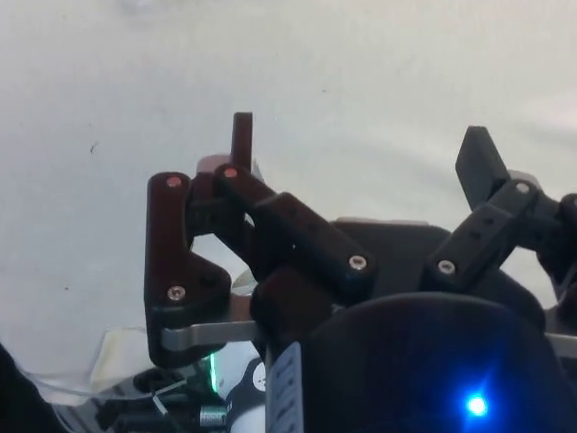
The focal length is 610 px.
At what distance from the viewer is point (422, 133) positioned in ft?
1.991

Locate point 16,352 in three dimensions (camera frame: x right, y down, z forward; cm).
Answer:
(-34.9, 17.5, 78.2)

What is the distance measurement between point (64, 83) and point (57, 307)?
31.0 cm

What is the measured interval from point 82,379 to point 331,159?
47.6cm

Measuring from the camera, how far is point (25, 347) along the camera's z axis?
77.7 cm

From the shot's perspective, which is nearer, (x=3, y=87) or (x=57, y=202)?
(x=3, y=87)

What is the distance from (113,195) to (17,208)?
0.099 metres

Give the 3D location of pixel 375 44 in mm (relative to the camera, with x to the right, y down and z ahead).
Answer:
(76, -151, 539)

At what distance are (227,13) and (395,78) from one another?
0.164m

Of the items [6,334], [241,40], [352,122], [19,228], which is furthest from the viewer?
[6,334]

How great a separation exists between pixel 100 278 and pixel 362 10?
417 millimetres

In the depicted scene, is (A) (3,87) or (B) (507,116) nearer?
(A) (3,87)

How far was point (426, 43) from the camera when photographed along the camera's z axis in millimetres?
542

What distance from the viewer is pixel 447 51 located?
1.802ft

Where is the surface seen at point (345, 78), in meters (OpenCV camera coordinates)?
(0.052, -0.126, 0.558)

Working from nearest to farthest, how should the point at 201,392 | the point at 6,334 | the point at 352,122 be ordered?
the point at 352,122 → the point at 6,334 → the point at 201,392

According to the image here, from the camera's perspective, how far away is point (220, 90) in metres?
0.555

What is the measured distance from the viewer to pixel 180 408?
846 millimetres

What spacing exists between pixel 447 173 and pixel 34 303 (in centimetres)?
49.8

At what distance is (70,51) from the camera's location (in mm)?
516

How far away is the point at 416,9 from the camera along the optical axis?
1.709ft

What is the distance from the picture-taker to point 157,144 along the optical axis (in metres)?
0.587

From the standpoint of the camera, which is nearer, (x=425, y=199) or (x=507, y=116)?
(x=507, y=116)
